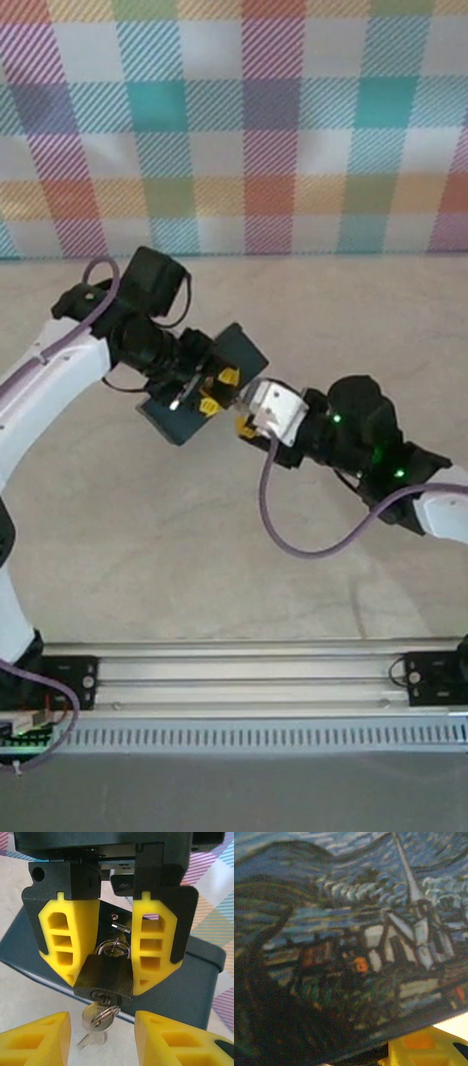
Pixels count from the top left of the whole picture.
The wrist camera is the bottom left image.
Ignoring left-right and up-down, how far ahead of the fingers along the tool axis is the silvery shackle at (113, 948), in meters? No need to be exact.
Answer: 0.05
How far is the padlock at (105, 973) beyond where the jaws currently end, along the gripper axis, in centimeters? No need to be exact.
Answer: 2
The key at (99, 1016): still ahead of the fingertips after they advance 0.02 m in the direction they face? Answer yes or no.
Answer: No
